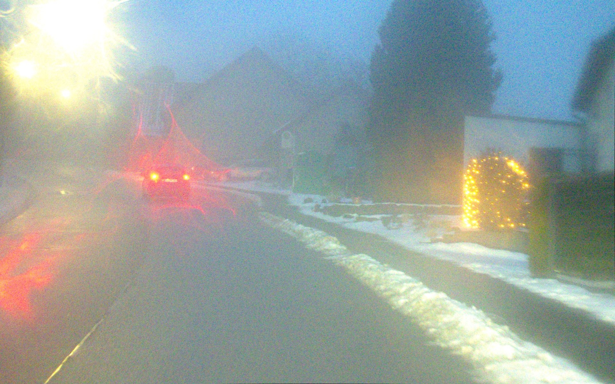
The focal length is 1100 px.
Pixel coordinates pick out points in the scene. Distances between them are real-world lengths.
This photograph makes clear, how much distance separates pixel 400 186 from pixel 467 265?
2130 cm

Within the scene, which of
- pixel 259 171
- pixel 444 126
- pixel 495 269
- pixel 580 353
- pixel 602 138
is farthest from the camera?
pixel 259 171

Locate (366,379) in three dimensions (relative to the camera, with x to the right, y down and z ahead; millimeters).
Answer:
(455, 1428, 8236)

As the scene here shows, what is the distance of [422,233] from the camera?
24.0 m

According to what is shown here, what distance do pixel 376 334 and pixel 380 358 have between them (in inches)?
62.5

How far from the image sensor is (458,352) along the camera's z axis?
9546 millimetres

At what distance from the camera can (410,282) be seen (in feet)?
46.2

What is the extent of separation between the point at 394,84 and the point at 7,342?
30.8m

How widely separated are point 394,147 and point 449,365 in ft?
101

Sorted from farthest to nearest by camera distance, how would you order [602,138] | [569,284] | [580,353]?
[602,138]
[569,284]
[580,353]

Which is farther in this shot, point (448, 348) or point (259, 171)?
point (259, 171)

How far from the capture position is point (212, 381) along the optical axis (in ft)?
26.7

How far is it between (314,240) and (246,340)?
13.2m

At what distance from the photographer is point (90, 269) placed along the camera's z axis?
649 inches

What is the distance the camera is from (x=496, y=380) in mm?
8112

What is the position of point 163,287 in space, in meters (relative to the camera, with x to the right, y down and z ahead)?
(-1.85, 1.30, 14.35)

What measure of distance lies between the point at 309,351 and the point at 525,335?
6.68 feet

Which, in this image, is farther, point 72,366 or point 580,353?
point 580,353

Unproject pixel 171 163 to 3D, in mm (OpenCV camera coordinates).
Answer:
(-5384, -992, 43973)

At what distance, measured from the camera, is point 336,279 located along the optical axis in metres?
15.4

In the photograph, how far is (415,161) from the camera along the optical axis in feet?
129

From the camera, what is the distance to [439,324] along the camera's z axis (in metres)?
10.8

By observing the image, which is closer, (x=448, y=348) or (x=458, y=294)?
(x=448, y=348)
